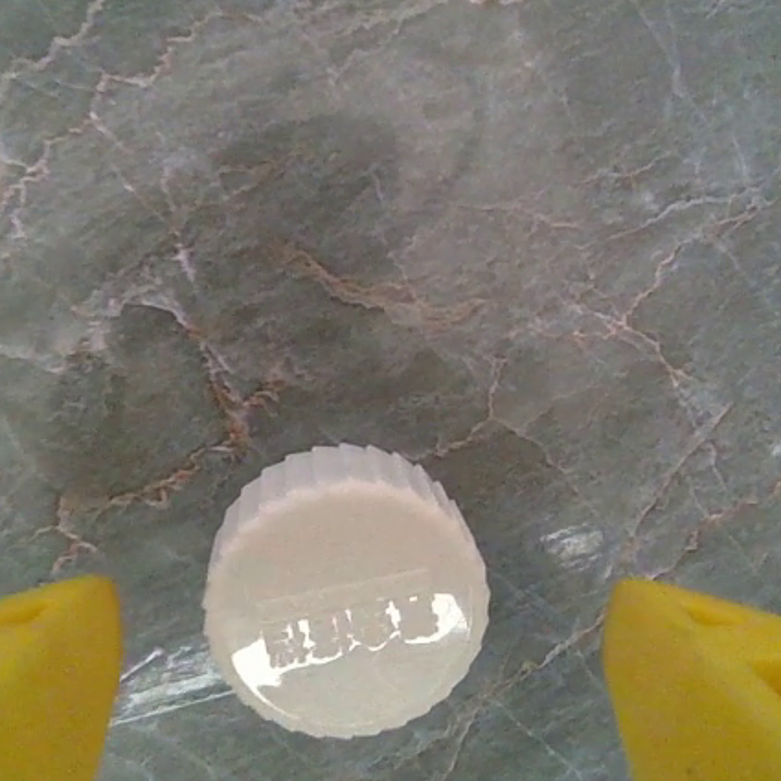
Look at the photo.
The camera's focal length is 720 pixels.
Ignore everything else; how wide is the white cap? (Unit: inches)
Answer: 1.6 in
